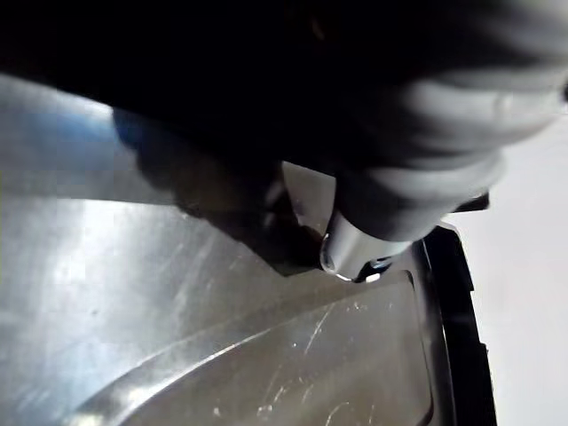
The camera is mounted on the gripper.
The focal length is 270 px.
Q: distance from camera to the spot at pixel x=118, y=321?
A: 7.3 cm
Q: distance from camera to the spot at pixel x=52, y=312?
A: 6.6 cm
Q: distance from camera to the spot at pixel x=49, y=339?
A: 6.4 cm
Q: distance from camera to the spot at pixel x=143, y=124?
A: 8.4 cm
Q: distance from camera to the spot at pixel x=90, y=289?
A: 7.1 cm
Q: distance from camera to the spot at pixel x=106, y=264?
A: 7.3 cm
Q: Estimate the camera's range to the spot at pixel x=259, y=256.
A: 10.5 cm
